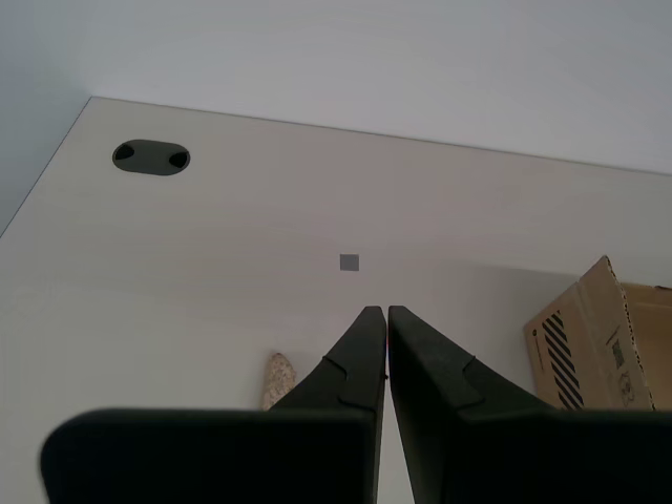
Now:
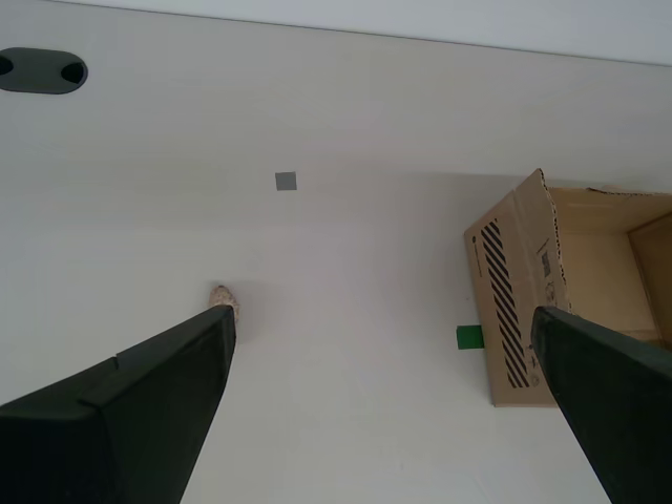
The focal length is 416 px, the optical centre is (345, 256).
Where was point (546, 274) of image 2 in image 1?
[619, 365]
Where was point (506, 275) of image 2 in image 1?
[572, 369]
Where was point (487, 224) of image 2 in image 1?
[549, 316]
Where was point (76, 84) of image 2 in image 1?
[179, 168]
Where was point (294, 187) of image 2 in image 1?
[356, 269]
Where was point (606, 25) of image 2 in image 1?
[660, 144]
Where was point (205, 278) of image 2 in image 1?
[264, 346]
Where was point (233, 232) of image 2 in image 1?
[297, 305]
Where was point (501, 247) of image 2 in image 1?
[565, 339]
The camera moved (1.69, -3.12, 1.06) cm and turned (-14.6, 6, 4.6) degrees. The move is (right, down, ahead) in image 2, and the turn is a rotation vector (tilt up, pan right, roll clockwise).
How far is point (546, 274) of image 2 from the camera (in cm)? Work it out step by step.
Match in image 1: (619, 365)
Lens distortion: small
With the camera's turn undone = (619, 365) rotated by (14.6, -6, -4.6) degrees = (557, 235)
Shift in y = 235 - 274 = -39 px
Pixels from centre = 235 - 256 = -21 px
Depth = (focal length * move down - pixels from centre * move ahead) / shift = (416 * (-3.12) - (-21) * 1.06) / (-39) = (-1297.92 - (-22.26)) / (-39) = -1275.66 / (-39) = 32.7 cm
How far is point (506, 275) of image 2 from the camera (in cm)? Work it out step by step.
Match in image 1: (572, 369)
Lens distortion: small
With the camera's turn undone = (572, 369) rotated by (14.6, -6, -4.6) degrees = (516, 242)
Shift in y = 242 - 275 = -33 px
Pixels from centre = 242 - 256 = -14 px
Depth = (focal length * move down - pixels from centre * move ahead) / shift = (416 * (-3.12) - (-14) * 1.06) / (-33) = (-1297.92 - (-14.84)) / (-33) = -1283.08 / (-33) = 38.9 cm
